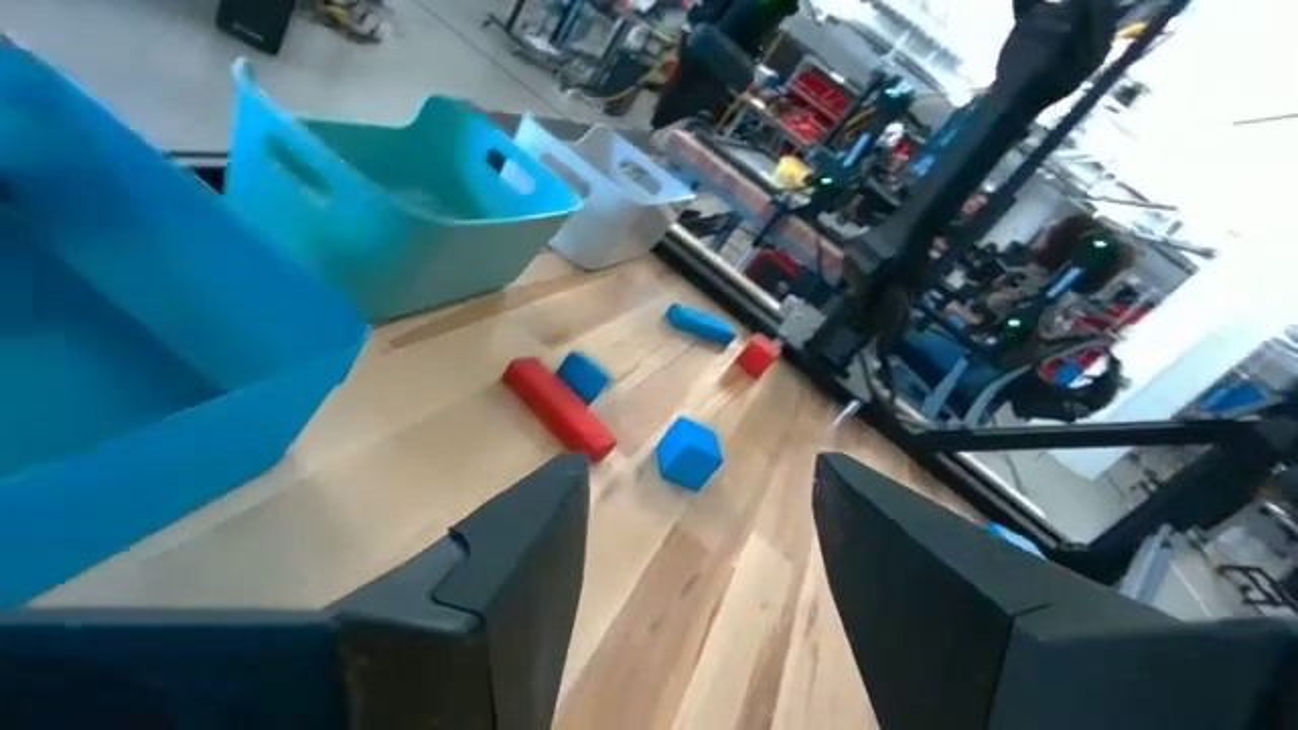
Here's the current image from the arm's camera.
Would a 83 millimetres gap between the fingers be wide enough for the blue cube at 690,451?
Yes.
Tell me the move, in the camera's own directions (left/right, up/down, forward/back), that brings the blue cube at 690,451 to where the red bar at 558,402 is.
Left 77 millimetres, then up 31 millimetres, then back 23 millimetres.
